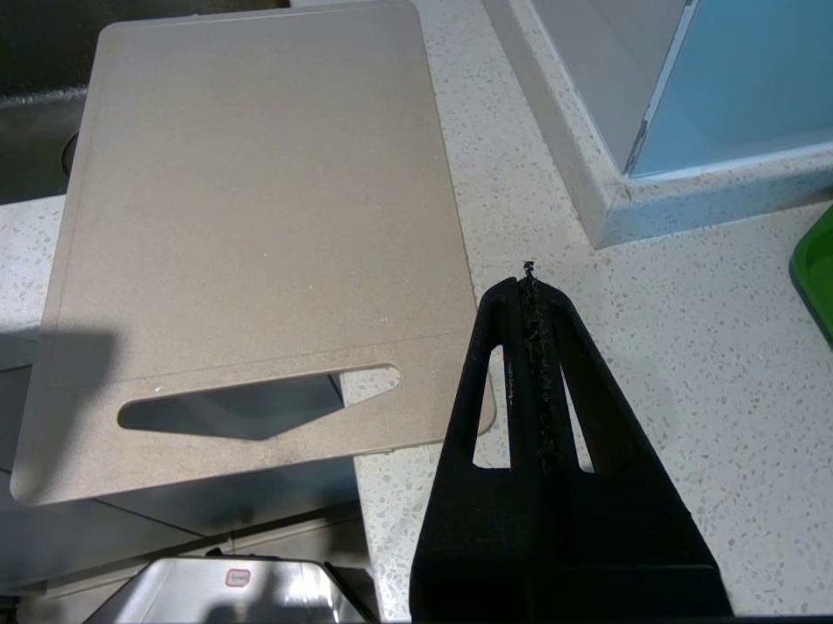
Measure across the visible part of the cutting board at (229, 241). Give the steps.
Physical span ~ 25.0 cm
Edges: (52, 267), (456, 210)
Span in pixels = sqrt((456 - 52)**2 + (267 - 210)**2) = 408 px
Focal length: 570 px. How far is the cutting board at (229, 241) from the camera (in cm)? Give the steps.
Depth = focal length * physical span / span in pixels = 570 * 25.0 / 408 = 34.9 cm
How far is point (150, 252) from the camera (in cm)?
34.7
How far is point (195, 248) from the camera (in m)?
0.349
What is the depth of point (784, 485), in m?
0.284
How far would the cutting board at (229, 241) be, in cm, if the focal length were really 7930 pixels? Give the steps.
Depth = focal length * physical span / span in pixels = 7930 * 25.0 / 408 = 485.9 cm
